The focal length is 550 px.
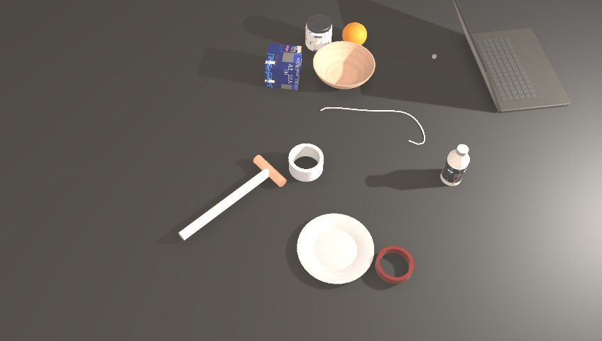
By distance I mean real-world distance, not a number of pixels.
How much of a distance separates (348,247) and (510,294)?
0.410m

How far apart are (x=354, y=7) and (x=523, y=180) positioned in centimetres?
83.3

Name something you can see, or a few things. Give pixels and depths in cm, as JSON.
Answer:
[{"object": "bowl", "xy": [343, 65], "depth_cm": 176.8}, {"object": "box", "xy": [282, 66], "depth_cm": 165.0}, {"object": "hammer", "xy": [236, 196], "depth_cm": 147.2}, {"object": "jar", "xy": [318, 32], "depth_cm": 173.1}]

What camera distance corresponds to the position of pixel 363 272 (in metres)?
1.367

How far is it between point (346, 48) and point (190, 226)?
2.512 ft

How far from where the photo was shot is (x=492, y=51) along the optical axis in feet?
5.897

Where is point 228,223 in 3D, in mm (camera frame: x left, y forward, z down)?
(191, 1454, 139)

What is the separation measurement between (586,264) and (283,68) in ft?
3.200

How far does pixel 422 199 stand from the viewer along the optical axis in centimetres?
149.9

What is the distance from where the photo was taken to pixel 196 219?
1.434m

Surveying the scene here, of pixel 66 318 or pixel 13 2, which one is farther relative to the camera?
pixel 13 2

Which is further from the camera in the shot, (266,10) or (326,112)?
(266,10)

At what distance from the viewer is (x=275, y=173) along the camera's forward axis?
1.510m

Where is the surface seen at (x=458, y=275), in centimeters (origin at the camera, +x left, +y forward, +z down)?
(-39.2, 137.9, 26.3)

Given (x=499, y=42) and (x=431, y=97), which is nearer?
(x=431, y=97)

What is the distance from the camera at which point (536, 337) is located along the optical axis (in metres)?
1.295

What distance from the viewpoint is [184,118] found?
1646mm

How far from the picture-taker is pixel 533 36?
183.8 cm
